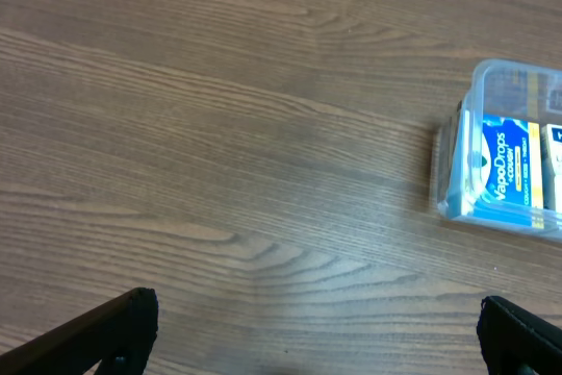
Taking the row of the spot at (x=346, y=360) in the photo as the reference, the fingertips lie above it.
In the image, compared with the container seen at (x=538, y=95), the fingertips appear lower.
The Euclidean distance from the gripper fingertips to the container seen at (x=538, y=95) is 13 inches.
